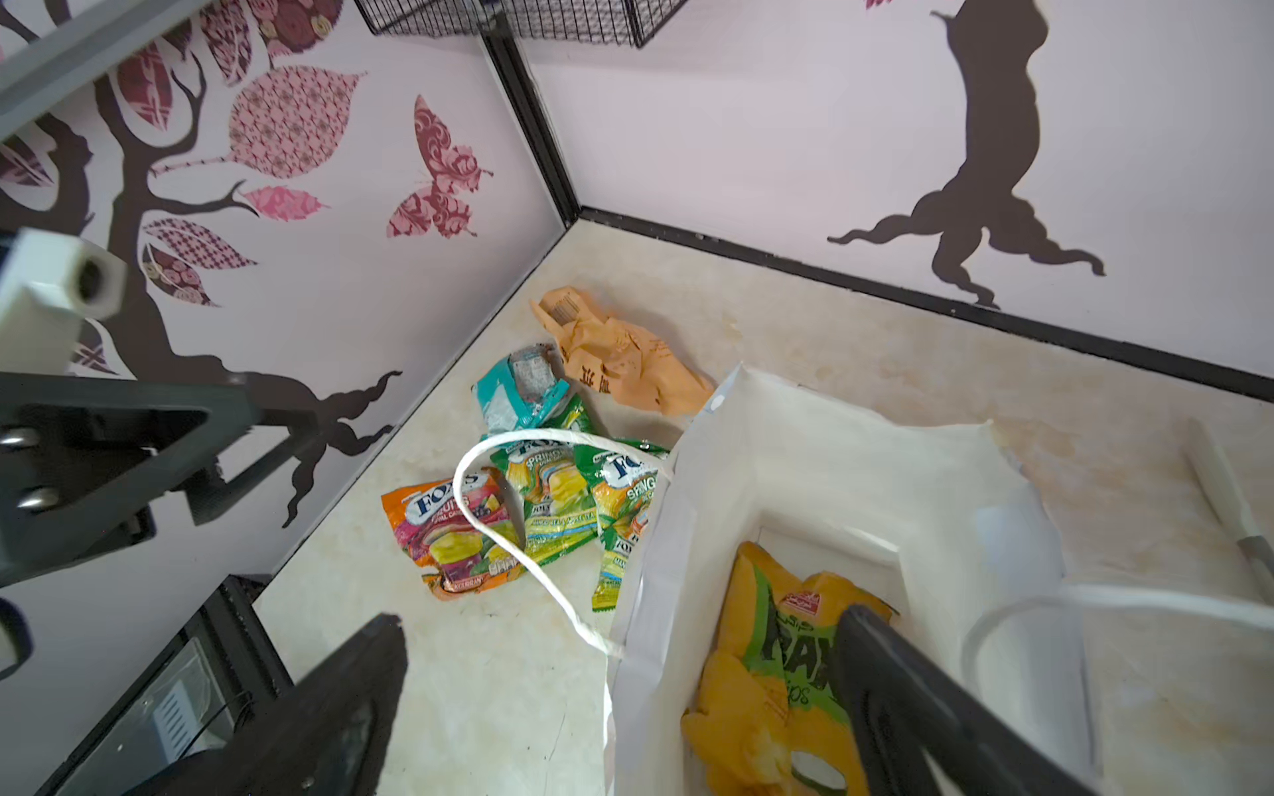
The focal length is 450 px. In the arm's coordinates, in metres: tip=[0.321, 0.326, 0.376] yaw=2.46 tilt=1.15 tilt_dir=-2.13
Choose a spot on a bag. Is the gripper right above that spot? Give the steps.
Bag: at (772, 663)
Where the gripper would land: (728, 714)
Gap right in the picture ≈ 0.035 m
Gap up in the picture ≈ 0.031 m
Picture right, in the arm's axes = (cos(yaw), sin(yaw)) = (cos(2.46), sin(2.46)) = (-0.777, 0.630)
Picture up, in the arm's axes = (-sin(yaw), cos(yaw)) = (-0.630, -0.777)
Move = gap right × picture right + gap up × picture up = 0.035 × (-0.777, 0.630) + 0.031 × (-0.630, -0.777) = (-0.047, -0.002) m
Goal = tip + move = (0.321, 0.326) + (-0.047, -0.002) = (0.274, 0.324) m
Length of the move = √((-0.047)² + (-0.002)²) = 0.047 m
Lined up (within 0.02 m)? 0.047 ≥ 0.02, so no
